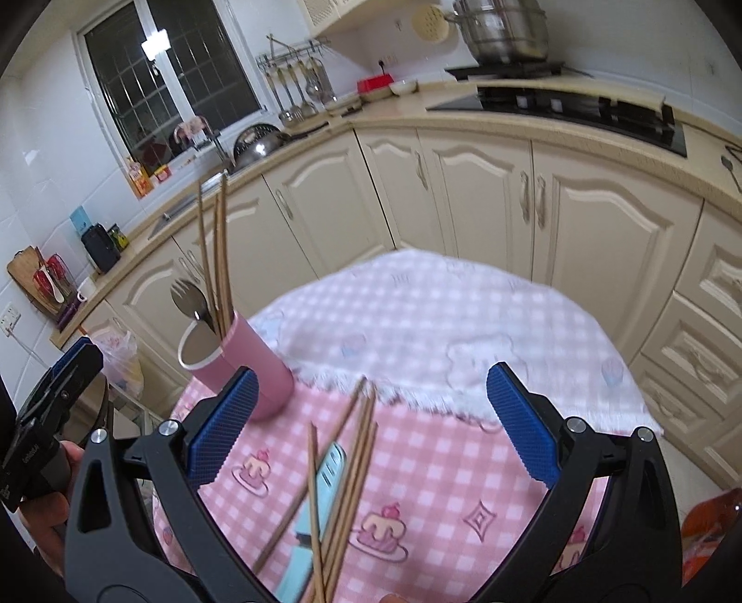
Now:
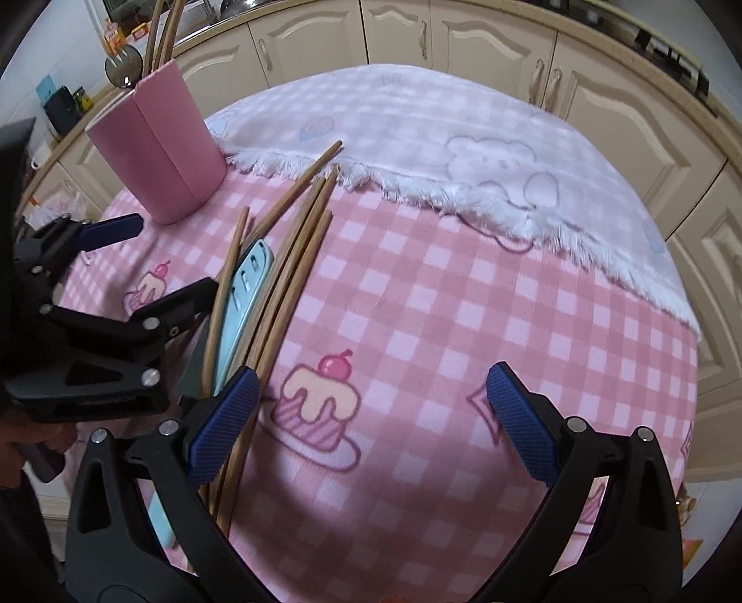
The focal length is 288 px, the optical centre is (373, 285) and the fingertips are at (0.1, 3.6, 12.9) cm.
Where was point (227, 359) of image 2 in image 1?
[327, 513]
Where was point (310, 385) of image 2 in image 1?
[377, 522]
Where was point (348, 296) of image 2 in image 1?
[394, 475]
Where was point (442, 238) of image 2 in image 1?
[446, 432]
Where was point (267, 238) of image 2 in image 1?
[338, 440]
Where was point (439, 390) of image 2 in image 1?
[448, 517]
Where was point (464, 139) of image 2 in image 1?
[459, 343]
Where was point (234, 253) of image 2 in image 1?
[313, 451]
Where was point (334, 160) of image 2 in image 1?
[371, 379]
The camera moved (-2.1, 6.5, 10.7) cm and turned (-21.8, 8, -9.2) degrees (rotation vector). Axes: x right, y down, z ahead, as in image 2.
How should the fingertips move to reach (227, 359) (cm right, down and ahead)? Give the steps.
In image 1: (327, 513)
Lens distortion: too large to triangulate
Depth by eye ≈ 12.3 cm
Right of the camera ≈ -7.1 cm
Down from the camera ≈ 3.6 cm
From the fingertips = (right, down, depth) - fingertips = (-7.1, 3.6, 12.3) - (0.1, 3.6, 12.9) = (-7.2, 0.0, -0.6) cm
Between the fingers? no
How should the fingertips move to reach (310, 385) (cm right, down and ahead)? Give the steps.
In image 1: (377, 522)
Lens distortion: too large to triangulate
Depth by eye ≈ 11.9 cm
Right of the camera ≈ -2.8 cm
Down from the camera ≈ 4.4 cm
From the fingertips = (right, down, depth) - fingertips = (-2.8, 4.4, 11.9) - (0.1, 3.6, 12.9) = (-2.9, 0.8, -1.0) cm
Between the fingers? maybe
